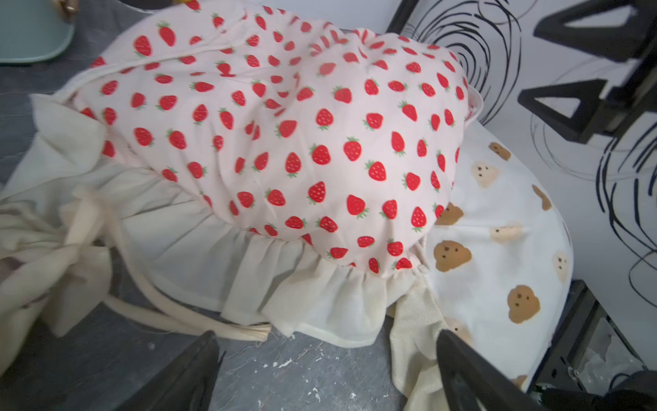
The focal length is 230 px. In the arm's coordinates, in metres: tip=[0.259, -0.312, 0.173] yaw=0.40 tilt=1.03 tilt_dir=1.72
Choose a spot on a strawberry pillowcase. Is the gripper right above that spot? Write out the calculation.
Strawberry pillowcase: pixel (299, 122)
Spot straight below the gripper: (264, 341)
Error right in the picture: about -0.008 m, ignoring height (the point only appears right of the landing spot because of the viewpoint)
Error up in the picture: about 0.159 m
Picture right, in the arm's axes = (cos(yaw), sin(yaw)) = (cos(0.40), sin(0.40)) = (0.921, 0.389)
Picture up, in the arm's axes = (-sin(yaw), cos(yaw)) = (-0.389, 0.921)
Move = error right * picture right + error up * picture up = -0.008 * (0.921, 0.389) + 0.159 * (-0.389, 0.921) = (-0.069, 0.143) m
Target = tip + move = (0.259, -0.312) + (-0.069, 0.143) = (0.190, -0.169) m
Length of the move = sqrt((-0.069)^2 + 0.143^2) = 0.159 m
Lined up (within 0.02 m)? 0.159 >= 0.02, so no
